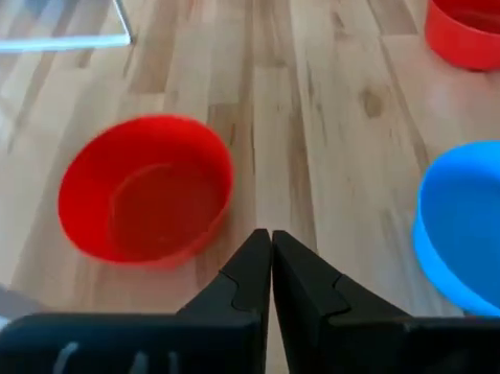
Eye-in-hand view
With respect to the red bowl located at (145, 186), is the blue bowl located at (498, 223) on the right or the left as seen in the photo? right
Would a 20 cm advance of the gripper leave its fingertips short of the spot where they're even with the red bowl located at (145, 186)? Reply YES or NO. NO
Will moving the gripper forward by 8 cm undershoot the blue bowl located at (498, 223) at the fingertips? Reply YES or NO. YES
